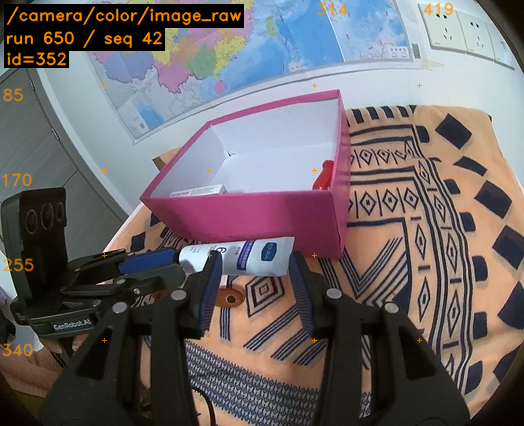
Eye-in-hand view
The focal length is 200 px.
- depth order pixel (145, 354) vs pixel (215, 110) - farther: Pixel (215, 110).
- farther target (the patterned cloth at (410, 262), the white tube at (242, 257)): The patterned cloth.
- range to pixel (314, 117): 32.4 cm.
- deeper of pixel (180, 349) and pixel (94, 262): Pixel (94, 262).
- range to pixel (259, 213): 19.0 cm.
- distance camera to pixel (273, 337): 16.9 cm.
